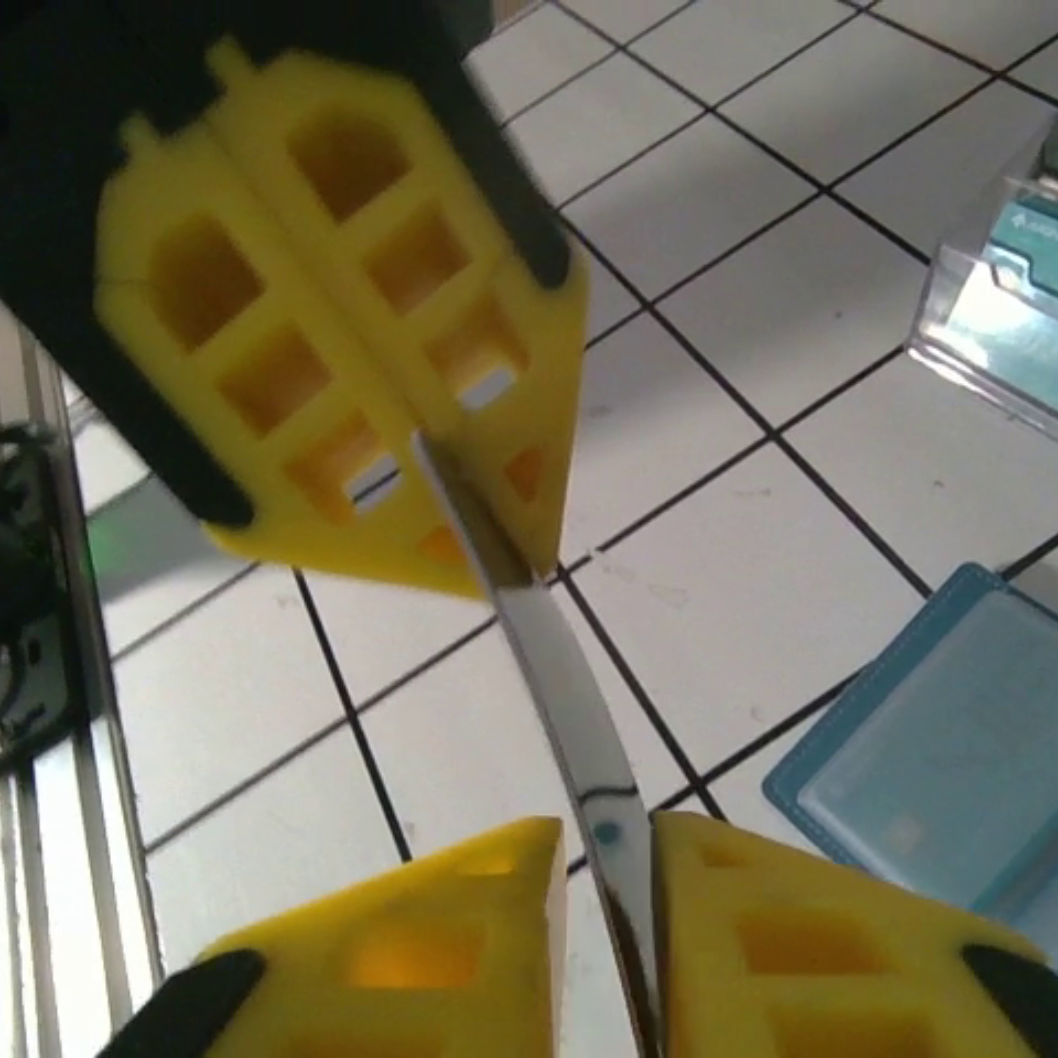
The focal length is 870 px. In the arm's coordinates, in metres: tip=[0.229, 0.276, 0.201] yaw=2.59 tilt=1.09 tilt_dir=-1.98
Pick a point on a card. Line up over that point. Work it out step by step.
Card: pixel (583, 739)
Going straight down, the gripper lands at: (604, 859)
Gap right in the picture ≈ -0.001 m
Gap up in the picture ≈ 0.011 m
Picture right, in the arm's axes = (cos(yaw), sin(yaw)) = (cos(2.59), sin(2.59)) = (-0.852, 0.524)
Picture up, in the arm's axes = (-sin(yaw), cos(yaw)) = (-0.524, -0.852)
Move = gap right × picture right + gap up × picture up = -0.001 × (-0.852, 0.524) + 0.011 × (-0.524, -0.852) = (-0.005, -0.010) m
Goal = tip + move = (0.229, 0.276) + (-0.005, -0.010) = (0.224, 0.266) m
Length of the move = √((-0.005)² + (-0.010)²) = 0.011 m
Lined up already (within 0.02 m)? 0.011 < 0.02, so yes
